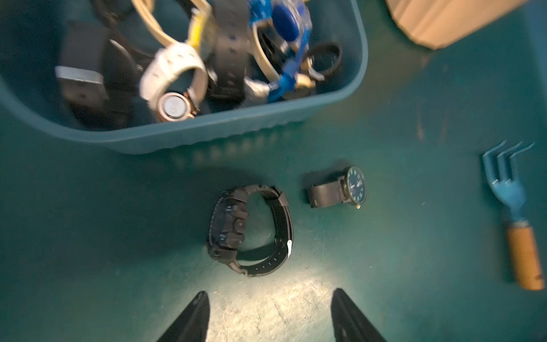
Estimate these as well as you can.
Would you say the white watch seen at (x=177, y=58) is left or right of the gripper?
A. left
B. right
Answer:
A
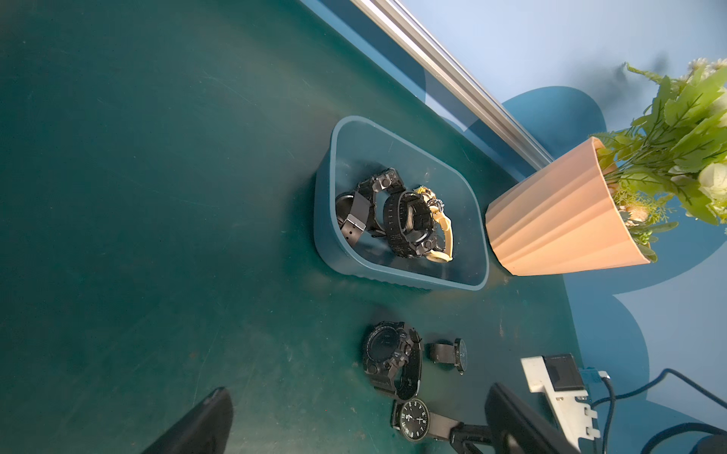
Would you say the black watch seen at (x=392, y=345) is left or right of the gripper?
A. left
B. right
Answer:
B
